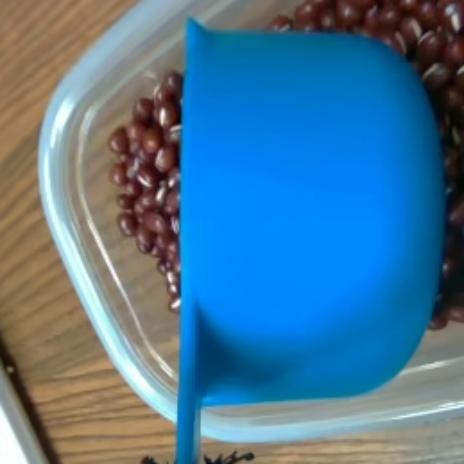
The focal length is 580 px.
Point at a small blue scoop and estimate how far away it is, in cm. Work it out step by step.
Pixel: (310, 142)
Edges: (181, 282), (435, 286)
Apparent span = √((435 − 181)² + (286 − 282)²) = 254 px
Physical span ≈ 4.6 cm
Distance from the camera = focal length × physical span / apparent span = 580 × 4.6 / 254 = 10.5 cm
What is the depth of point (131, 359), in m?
0.175
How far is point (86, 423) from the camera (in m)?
0.310
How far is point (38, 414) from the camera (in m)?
0.329
